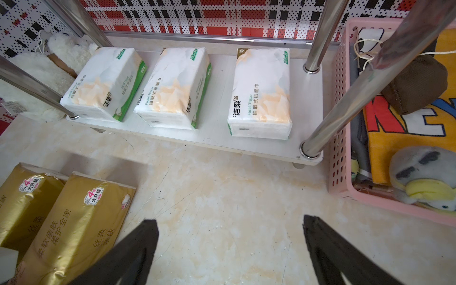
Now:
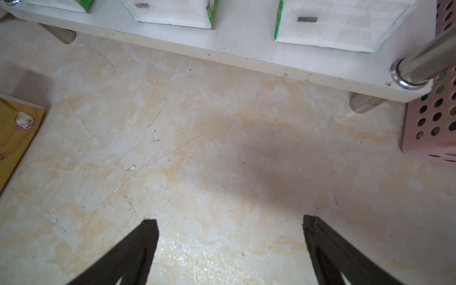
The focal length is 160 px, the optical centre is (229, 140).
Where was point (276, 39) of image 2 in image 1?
[232, 135]
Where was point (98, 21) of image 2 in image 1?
[127, 126]
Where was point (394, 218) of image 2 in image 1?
hidden
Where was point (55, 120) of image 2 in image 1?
hidden
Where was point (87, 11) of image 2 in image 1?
[121, 122]
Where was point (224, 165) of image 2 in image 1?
[209, 214]
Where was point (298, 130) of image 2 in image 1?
[259, 184]
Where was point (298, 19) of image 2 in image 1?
[240, 129]
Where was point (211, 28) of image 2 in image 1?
[195, 129]
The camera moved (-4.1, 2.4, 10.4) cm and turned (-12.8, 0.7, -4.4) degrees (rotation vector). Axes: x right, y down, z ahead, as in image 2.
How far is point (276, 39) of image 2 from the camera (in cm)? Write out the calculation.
Same point in image 1: (232, 135)
Lens distortion: small, but non-square pixels can throw off triangulation
Estimated depth ~ 15.4 cm
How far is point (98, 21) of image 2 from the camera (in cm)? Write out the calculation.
Same point in image 1: (127, 126)
Lens distortion: small, but non-square pixels can throw off triangulation
Estimated depth ~ 18.9 cm
